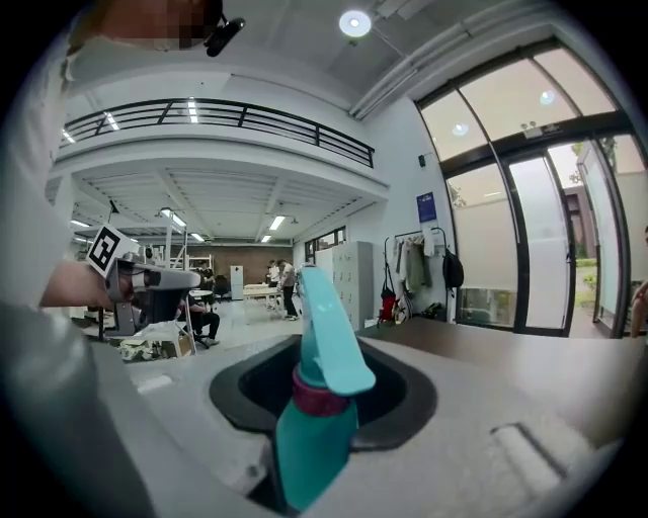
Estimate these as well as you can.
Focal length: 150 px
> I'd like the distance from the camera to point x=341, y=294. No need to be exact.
324 centimetres
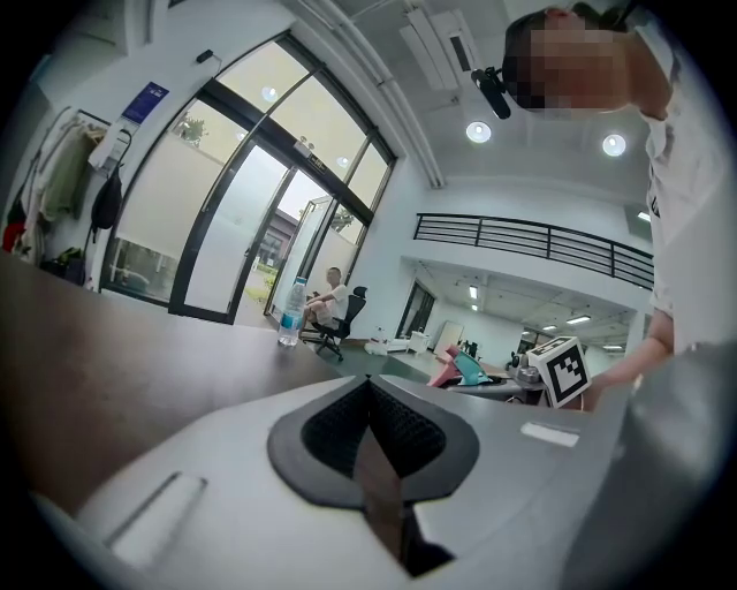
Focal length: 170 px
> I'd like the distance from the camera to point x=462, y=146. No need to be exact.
312 centimetres
